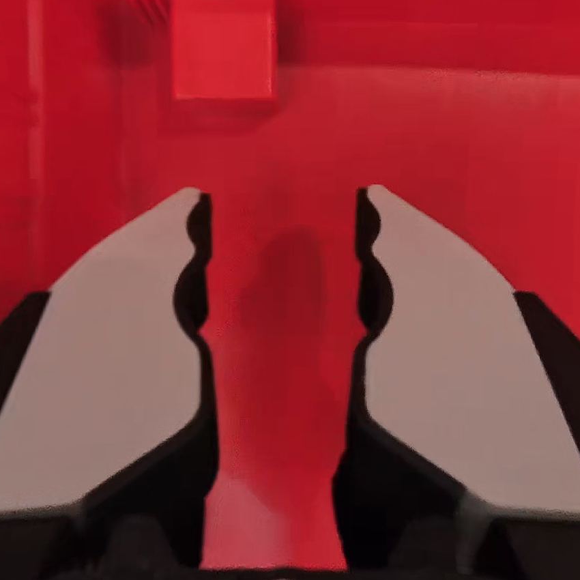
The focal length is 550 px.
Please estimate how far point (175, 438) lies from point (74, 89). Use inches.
Close to 4.6 inches.

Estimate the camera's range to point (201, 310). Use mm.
Maybe 108 millimeters.

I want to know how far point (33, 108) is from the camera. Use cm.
Its depth is about 13.2 centimeters.

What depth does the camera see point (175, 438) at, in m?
Maybe 0.071 meters.

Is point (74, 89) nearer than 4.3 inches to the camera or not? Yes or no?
no

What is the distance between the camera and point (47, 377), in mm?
It's 79 millimeters away.

